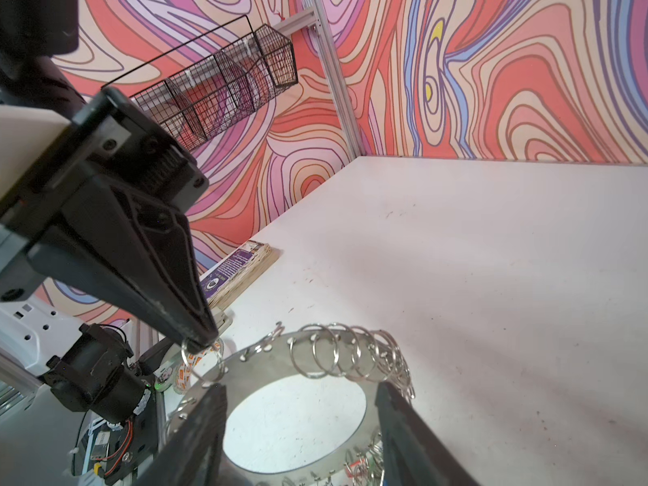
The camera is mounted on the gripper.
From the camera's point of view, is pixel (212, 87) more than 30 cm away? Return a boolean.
True

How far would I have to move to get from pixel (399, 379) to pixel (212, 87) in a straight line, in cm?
Somewhere around 65.6 cm.

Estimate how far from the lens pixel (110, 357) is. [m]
The depth is 0.355 m.

